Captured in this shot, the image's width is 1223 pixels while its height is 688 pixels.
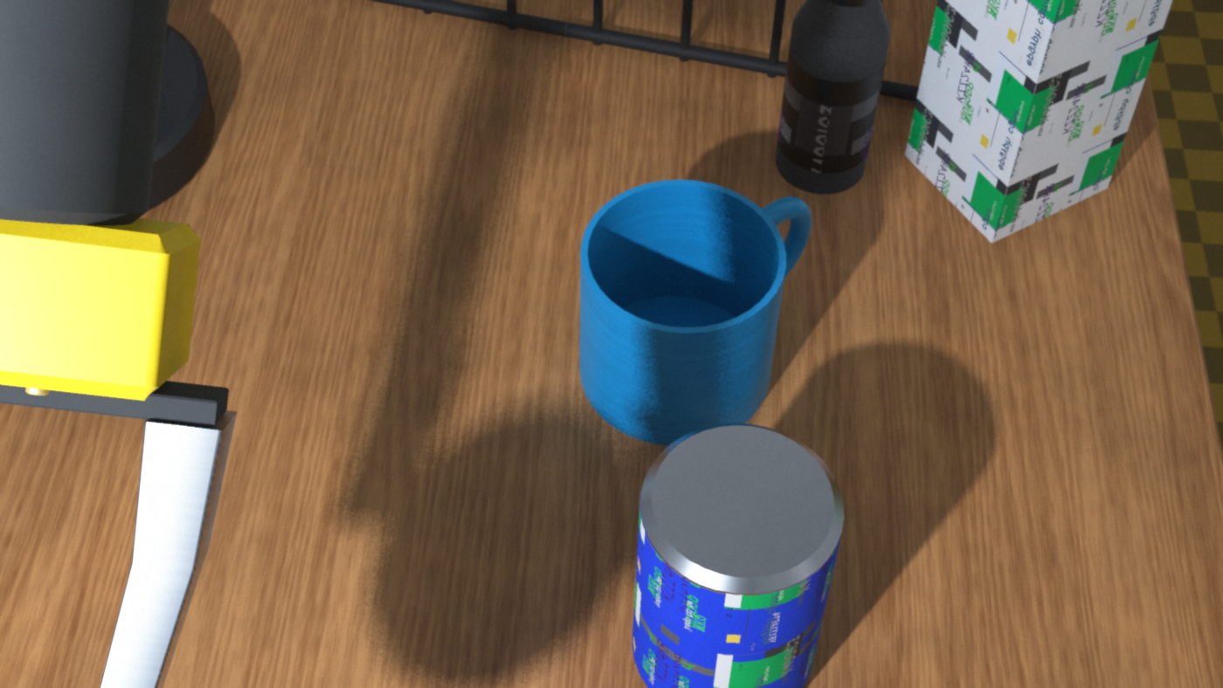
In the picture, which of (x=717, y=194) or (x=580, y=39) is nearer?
(x=717, y=194)

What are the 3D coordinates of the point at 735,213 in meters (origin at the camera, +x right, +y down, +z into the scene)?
(0.055, -0.058, 0.770)

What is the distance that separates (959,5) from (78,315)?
53.0 centimetres

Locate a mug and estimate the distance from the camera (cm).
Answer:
(683, 282), 81.8 cm

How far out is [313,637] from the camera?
2.337ft

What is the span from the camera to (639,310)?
0.820 meters

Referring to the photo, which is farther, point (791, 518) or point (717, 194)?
point (717, 194)

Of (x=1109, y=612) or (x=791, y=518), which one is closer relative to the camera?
(x=791, y=518)

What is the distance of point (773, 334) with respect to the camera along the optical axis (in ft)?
2.488

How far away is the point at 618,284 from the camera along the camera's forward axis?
0.805m

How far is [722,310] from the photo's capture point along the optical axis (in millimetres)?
821

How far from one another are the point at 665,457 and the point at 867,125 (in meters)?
0.279

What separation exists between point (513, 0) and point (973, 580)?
0.404m

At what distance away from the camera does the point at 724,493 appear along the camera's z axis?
2.061ft

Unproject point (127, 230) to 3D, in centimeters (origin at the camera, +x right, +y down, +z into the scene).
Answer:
(-10.5, -2.4, 37.5)

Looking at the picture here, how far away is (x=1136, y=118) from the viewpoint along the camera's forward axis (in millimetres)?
915

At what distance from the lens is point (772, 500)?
2.056ft

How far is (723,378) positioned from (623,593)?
10.1cm
